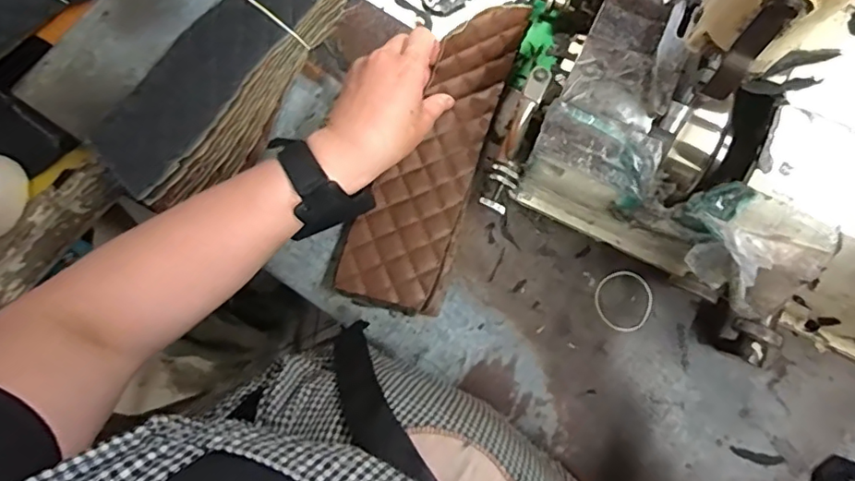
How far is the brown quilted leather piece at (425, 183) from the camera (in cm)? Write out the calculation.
Opposite edges: (489, 7), (393, 309)
Physical size ≈ 26.4 cm
Size in the image = √((489 - 393)² + (309 - 7)²) = 317 px
Focal length ≈ 550 px
Distance from the camera = focal length · physical size / size in the image = 550 · 26.4 / 317 = 45.8 cm
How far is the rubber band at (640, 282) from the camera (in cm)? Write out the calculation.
Opposite edges: (623, 269), (623, 333)
Physical size ≈ 5.3 cm
Size in the image = 333 - 269 = 64 px
Distance from the camera = focal length · physical size / size in the image = 550 · 5.3 / 64 = 45.5 cm
